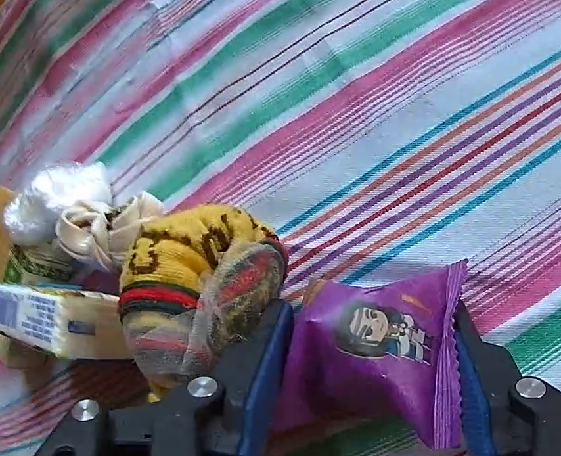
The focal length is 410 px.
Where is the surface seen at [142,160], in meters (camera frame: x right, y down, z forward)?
(-0.074, -0.034, 0.203)

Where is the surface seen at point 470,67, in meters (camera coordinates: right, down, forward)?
(0.072, -0.063, 0.136)

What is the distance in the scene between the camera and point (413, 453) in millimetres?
114

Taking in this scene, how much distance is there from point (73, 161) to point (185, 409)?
21.1 cm

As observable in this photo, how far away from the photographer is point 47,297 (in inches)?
5.41

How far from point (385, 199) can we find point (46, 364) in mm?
217

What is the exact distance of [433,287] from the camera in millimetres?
99

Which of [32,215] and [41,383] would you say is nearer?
[32,215]

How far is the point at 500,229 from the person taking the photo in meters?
0.119

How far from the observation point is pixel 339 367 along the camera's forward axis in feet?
0.316

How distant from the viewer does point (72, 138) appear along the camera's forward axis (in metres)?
0.241

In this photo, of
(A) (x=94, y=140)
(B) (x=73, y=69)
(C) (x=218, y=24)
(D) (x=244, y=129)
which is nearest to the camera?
(D) (x=244, y=129)

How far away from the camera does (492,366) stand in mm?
78

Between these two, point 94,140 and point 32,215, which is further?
point 94,140

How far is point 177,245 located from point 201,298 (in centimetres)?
1.8

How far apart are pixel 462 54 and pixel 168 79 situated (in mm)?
153

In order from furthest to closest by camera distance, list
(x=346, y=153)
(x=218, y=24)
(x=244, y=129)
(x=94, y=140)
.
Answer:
(x=94, y=140)
(x=218, y=24)
(x=244, y=129)
(x=346, y=153)

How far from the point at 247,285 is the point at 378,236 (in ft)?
0.171

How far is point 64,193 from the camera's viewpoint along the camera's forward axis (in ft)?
0.607

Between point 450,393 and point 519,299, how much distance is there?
0.047m

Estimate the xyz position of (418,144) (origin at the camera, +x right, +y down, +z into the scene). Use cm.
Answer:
(5.0, -3.1, 13.9)

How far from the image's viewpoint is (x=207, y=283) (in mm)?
112

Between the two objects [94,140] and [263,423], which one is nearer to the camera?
[263,423]
